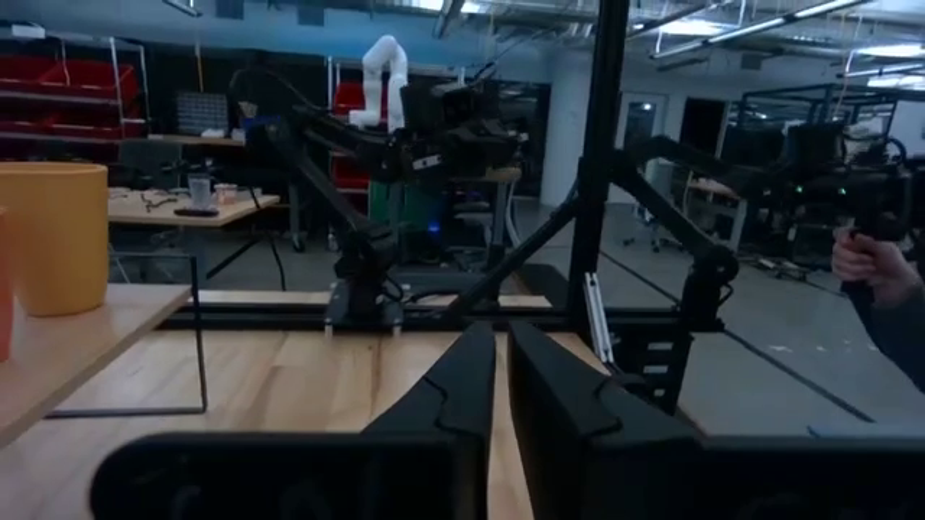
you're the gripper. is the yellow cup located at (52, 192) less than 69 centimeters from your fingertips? yes
